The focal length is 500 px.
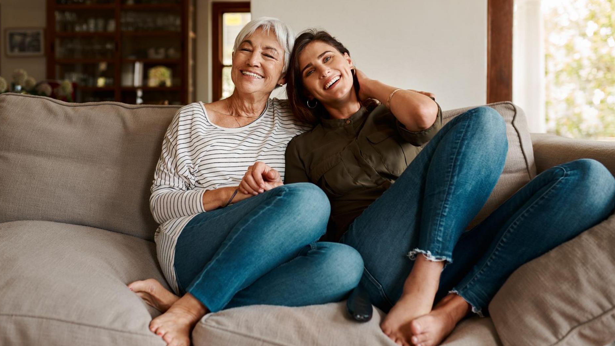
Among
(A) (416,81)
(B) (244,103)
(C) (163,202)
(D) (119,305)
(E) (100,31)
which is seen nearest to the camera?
(D) (119,305)

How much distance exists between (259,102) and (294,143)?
0.63ft

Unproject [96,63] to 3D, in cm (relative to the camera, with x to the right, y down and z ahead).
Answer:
(-239, -124, 564)

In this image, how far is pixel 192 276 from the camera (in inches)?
47.3

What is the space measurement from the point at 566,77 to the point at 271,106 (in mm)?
5582

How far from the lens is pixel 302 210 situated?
1132 millimetres

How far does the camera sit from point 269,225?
43.5 inches

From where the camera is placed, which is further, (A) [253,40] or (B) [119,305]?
(A) [253,40]

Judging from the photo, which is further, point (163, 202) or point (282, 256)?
point (163, 202)

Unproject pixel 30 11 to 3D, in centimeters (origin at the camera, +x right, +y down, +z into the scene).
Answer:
(-336, -196, 602)

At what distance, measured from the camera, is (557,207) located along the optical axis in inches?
40.8

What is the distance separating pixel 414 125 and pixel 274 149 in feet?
1.41

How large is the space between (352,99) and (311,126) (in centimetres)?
17

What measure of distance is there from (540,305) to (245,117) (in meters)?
1.02

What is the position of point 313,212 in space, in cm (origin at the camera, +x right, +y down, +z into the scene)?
(1, 9, 115)

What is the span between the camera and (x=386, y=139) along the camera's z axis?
1467mm

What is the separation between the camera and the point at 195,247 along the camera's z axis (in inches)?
47.5

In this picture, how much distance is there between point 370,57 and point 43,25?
5265mm

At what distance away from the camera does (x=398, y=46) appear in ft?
7.24

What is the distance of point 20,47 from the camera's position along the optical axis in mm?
5981

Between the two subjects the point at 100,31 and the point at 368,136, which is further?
the point at 100,31

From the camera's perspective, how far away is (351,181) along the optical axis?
1434 mm

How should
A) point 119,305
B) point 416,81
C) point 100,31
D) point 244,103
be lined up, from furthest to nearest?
point 100,31
point 416,81
point 244,103
point 119,305
